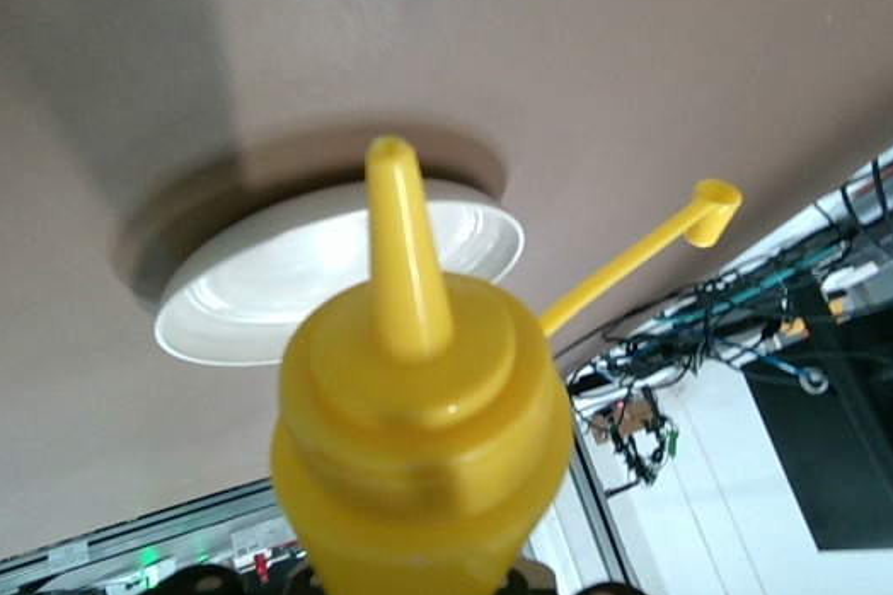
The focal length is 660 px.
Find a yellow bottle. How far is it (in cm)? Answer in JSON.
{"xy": [421, 445], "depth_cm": 8.4}
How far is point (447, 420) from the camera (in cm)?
8.5
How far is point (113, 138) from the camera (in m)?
0.224
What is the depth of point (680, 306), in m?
0.836
